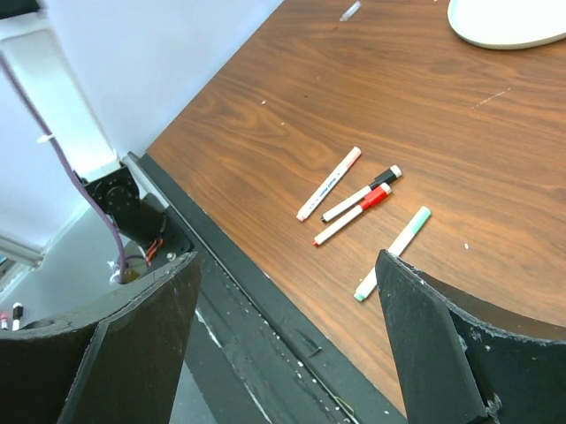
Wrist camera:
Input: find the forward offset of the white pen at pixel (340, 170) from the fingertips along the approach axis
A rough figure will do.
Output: Approximately 10 inches.
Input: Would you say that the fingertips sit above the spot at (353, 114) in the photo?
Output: No.
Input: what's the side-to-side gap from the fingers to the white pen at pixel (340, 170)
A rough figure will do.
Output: Right: 3 inches.
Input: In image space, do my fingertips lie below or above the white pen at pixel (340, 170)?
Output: Below.
